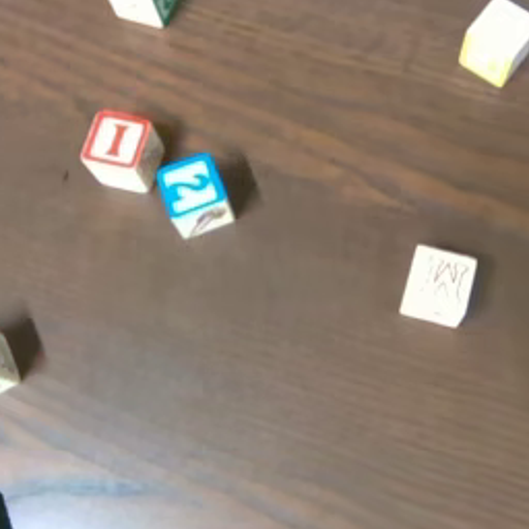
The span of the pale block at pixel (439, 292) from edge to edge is 3.0 cm.
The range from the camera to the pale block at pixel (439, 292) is 32.4 cm.
